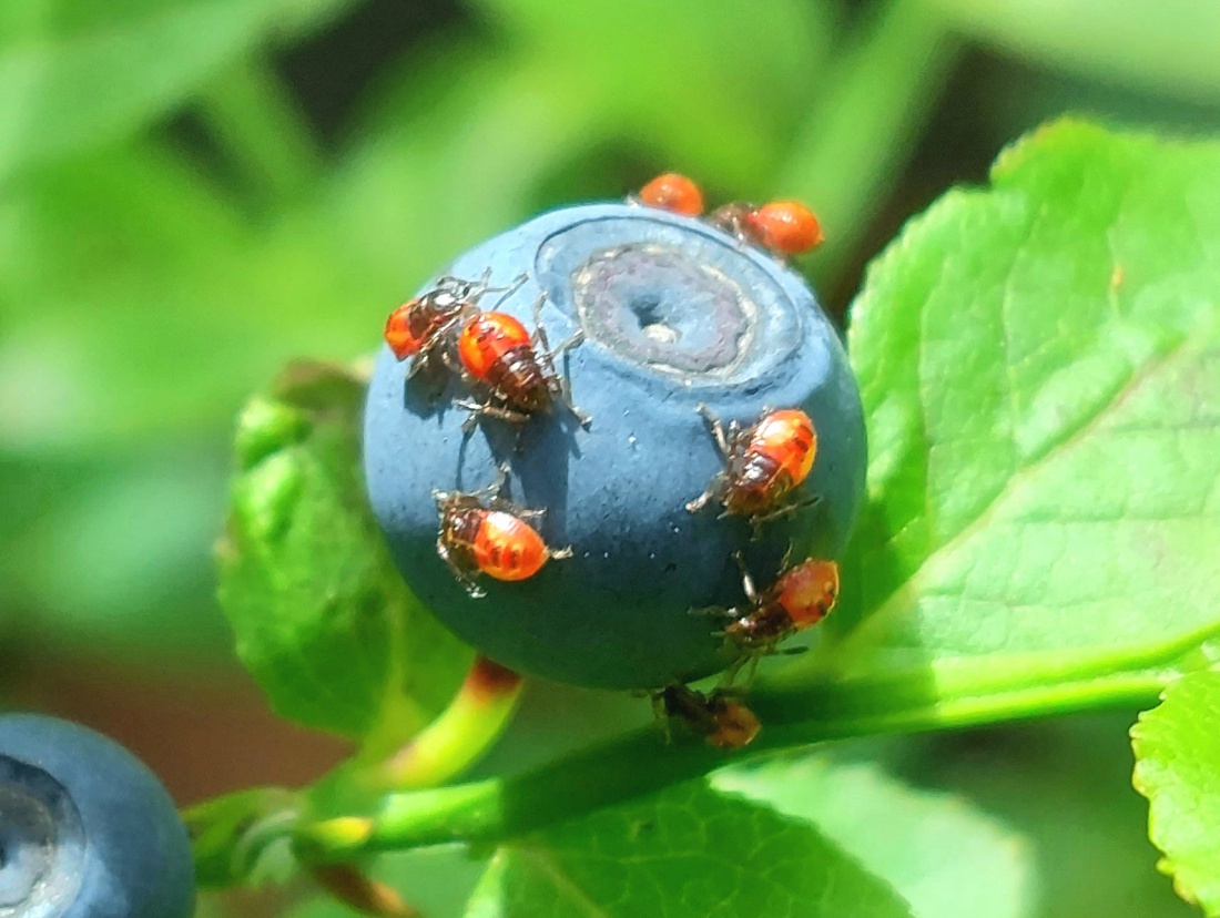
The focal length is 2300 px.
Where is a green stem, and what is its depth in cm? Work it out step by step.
Location: (675, 765)
Opposite edges: (297, 844), (1163, 667)
Apparent span = sqrt((1163 - 297)**2 + (844 - 667)**2) = 884 px
Physical span ~ 1.6 cm
Depth = focal length * physical span / apparent span = 2300 * 1.6 / 884 = 4.2 cm
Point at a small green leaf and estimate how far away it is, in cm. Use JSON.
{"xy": [325, 572], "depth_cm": 4.8}
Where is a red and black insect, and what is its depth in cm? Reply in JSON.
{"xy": [779, 608], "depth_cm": 3.8}
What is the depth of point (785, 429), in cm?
3.7
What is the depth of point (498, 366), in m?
0.037
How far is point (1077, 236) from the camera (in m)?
0.048
